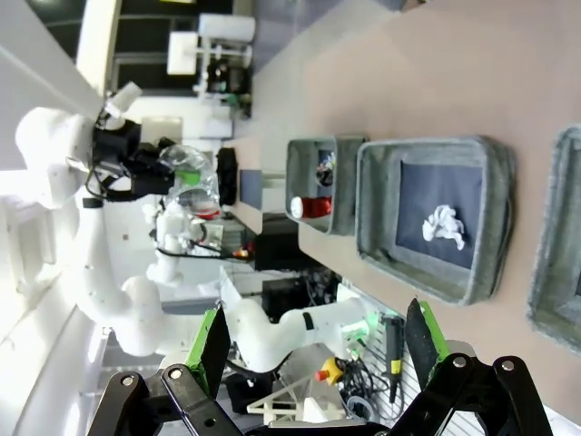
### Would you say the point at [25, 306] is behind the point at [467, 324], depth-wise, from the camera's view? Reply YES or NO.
YES

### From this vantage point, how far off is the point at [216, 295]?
I'd estimate 2.91 m.

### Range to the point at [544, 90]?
The camera is 0.31 m from the point at [544, 90].

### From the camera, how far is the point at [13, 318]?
The depth is 1.76 m.

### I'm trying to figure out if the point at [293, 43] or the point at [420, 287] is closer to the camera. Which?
The point at [420, 287] is nearer the lens.

